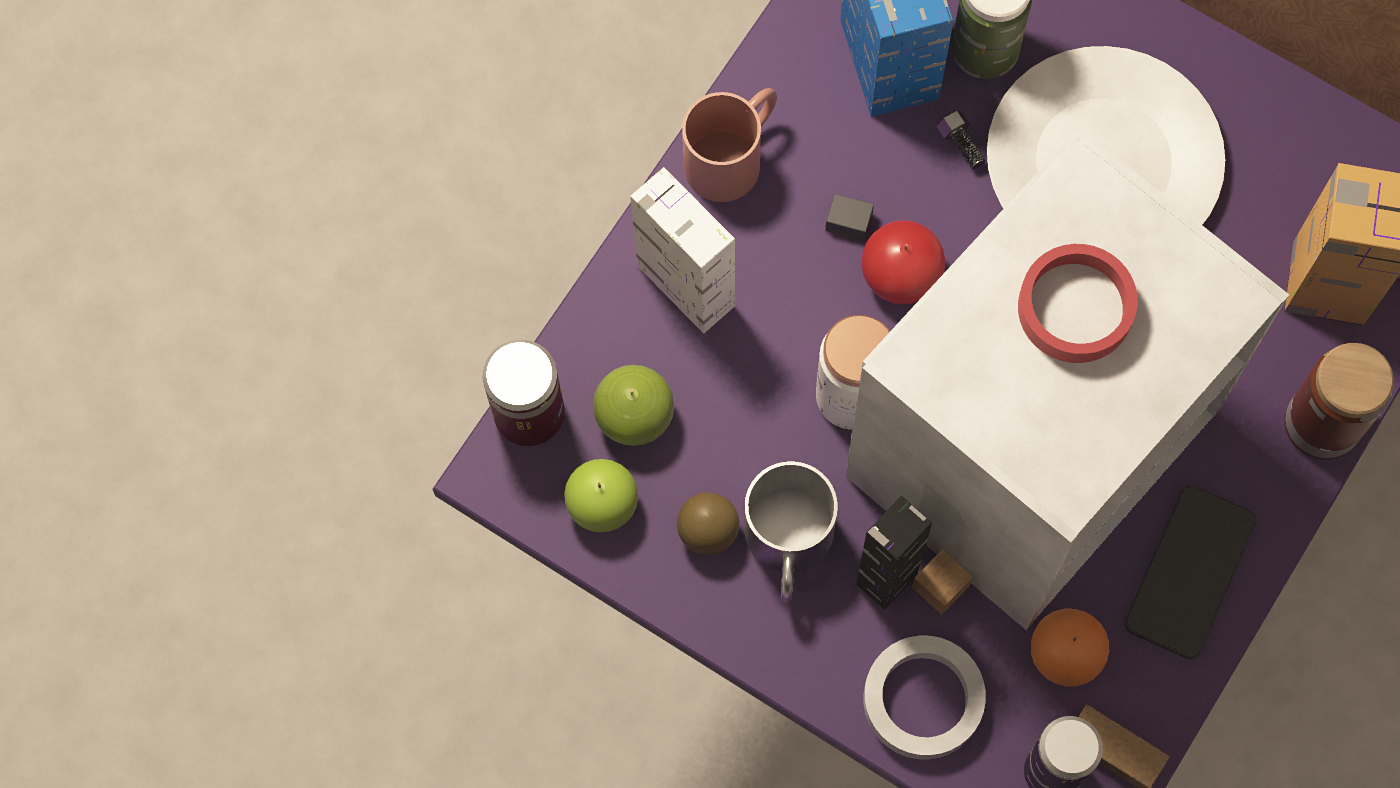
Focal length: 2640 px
The mug at [790, 519]: more than 10 feet from the lens or not? no
What's the depth to the jar at [1339, 401] in feet? Just the number. 7.5
Tell me the distance between the camera and the can at [1064, 754]. Give it in feet. Just the number. 7.3
How far off is the spot at pixel [1129, 622] from whoever took this picture in feet? Just the number. 7.8
How much distance separates the camera from the spot at pixel [1292, 263] in feet? Just the number. 8.1
